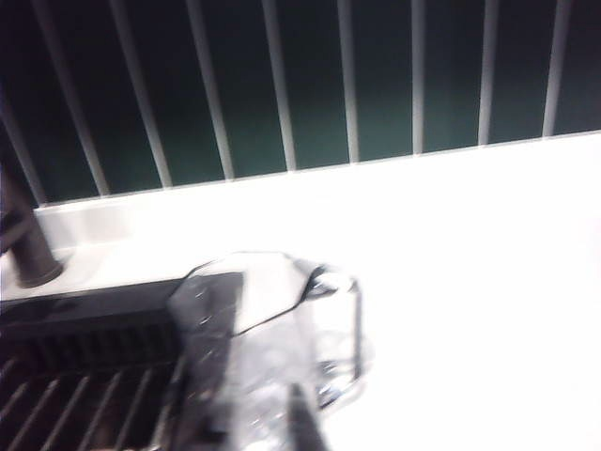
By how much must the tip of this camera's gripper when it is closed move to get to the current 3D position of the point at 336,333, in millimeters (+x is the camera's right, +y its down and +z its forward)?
(34, 50, 246)

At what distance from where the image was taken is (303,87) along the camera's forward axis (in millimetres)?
482

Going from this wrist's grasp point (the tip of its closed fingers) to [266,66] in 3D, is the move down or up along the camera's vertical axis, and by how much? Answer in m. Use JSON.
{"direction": "up", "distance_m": 0.211}

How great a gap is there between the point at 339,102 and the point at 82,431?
1.347 ft

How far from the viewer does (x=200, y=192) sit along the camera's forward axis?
520mm

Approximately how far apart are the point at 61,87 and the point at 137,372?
0.32 m

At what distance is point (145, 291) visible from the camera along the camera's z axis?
1.382 ft

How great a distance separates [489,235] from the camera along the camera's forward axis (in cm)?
44.6

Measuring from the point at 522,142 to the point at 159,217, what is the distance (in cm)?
45.4

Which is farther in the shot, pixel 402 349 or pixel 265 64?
pixel 265 64

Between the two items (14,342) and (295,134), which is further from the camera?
(295,134)

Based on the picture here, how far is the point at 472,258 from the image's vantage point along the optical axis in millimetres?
413

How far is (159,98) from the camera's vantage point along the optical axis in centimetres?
48.0

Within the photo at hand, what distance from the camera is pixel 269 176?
1.721ft

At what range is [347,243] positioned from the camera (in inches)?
18.41

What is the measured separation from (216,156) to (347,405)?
0.34 m

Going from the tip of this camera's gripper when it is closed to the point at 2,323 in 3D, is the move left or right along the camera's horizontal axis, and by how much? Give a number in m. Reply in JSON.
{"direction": "left", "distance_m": 0.275}

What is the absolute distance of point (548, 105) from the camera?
0.50m

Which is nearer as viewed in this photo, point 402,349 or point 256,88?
point 402,349

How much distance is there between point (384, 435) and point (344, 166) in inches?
12.99

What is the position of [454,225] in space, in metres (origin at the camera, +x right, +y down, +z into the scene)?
(0.165, 0.001, 0.475)

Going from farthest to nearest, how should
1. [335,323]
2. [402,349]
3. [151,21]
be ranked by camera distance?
[151,21], [335,323], [402,349]

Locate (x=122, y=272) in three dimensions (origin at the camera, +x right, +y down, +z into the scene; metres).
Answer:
(-0.203, 0.054, 0.475)

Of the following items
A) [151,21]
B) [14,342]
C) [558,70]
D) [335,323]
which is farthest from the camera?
[558,70]

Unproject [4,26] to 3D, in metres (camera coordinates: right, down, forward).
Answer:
(-0.314, -0.205, 0.441)

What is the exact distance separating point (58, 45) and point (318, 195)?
0.33 metres

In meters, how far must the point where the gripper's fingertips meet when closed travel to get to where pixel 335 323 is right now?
0.26
